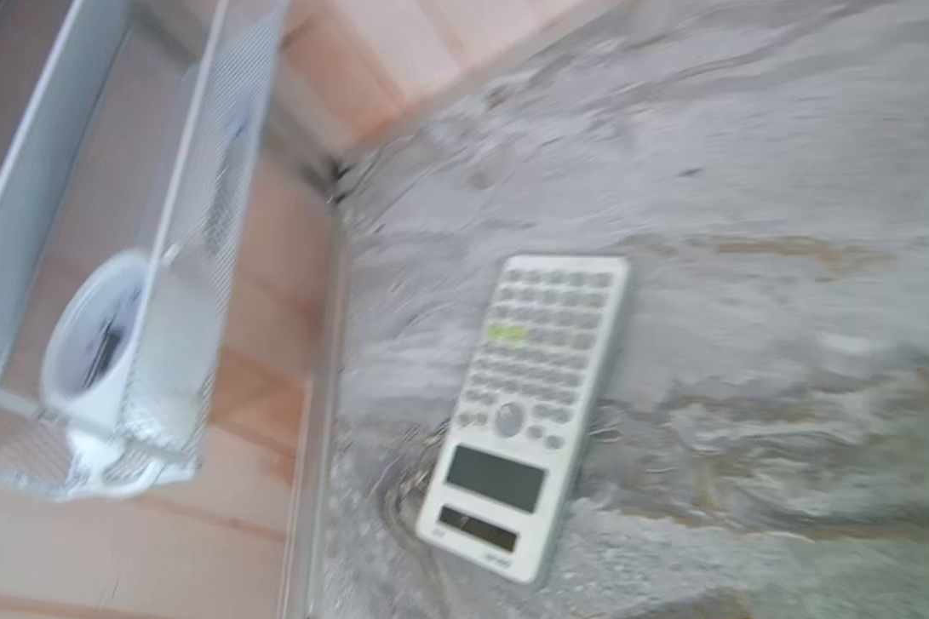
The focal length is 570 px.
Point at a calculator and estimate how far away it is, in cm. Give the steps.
Position in the image: (504, 474)
Endpoints: (474, 562), (576, 255)
Size in the image = √((576 − 474)² + (562 − 255)²) = 324 px
True size ≈ 16.4 cm
Depth = focal length × true size / size in the image = 570 × 16.4 / 324 = 28.9 cm
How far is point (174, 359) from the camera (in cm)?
26.5
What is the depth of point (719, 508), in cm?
24.6
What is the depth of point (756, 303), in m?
0.268
